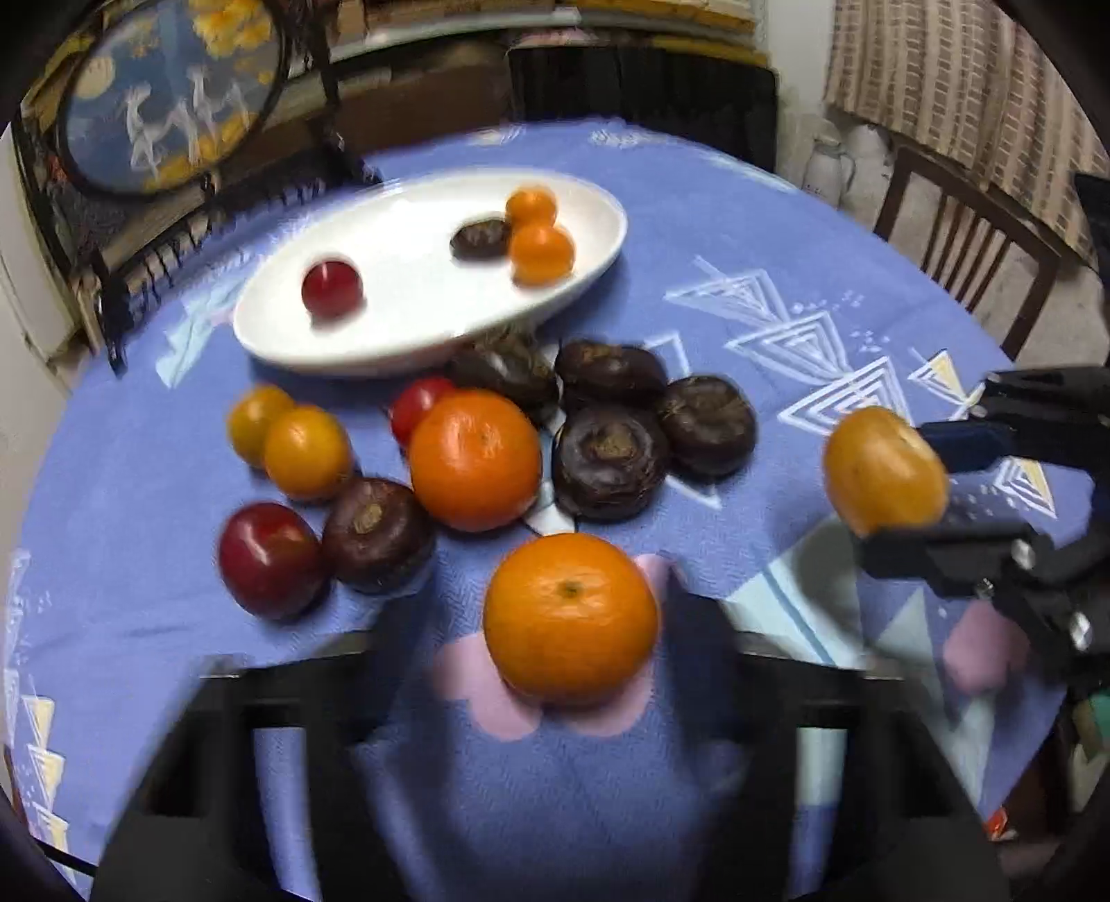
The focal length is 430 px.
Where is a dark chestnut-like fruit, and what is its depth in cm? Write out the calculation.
Position in the image: (610, 452)
Endpoints: (553, 456), (666, 470)
Span in the image = √((666 - 553)² + (470 - 456)²) = 114 px
Physical span ≈ 3.8 cm
Distance from the camera = focal length × physical span / span in the image = 430 × 3.8 / 114 = 14.3 cm
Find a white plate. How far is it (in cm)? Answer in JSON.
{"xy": [425, 302], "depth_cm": 22.9}
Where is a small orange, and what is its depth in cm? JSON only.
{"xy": [568, 618], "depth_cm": 8.9}
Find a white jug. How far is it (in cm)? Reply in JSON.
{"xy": [826, 177], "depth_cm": 92.7}
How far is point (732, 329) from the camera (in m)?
0.207
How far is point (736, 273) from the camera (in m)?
0.243
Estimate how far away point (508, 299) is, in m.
0.222
